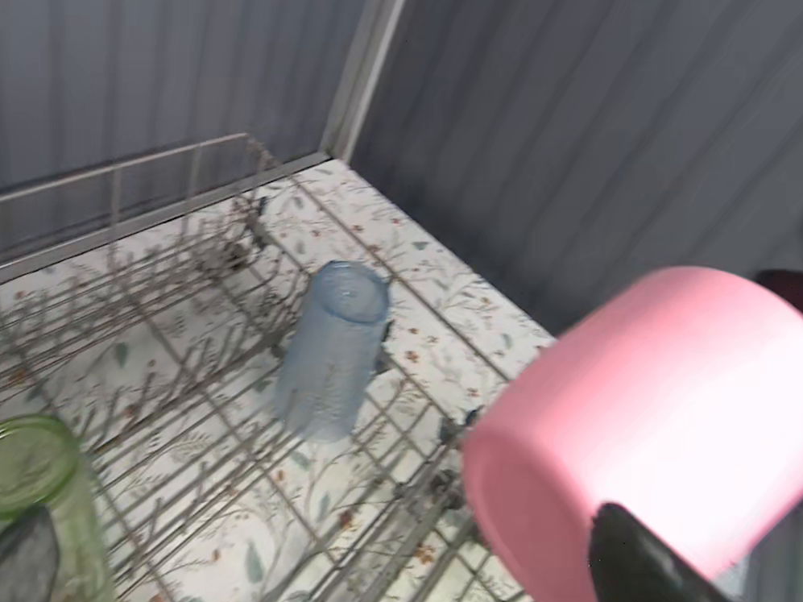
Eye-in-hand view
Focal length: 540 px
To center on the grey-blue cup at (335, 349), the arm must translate right.
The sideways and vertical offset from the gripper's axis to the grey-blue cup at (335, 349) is 1.4 cm right and 18.4 cm down.
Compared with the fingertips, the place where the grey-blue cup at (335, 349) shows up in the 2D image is higher.
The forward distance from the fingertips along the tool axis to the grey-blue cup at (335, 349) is 28.0 cm.
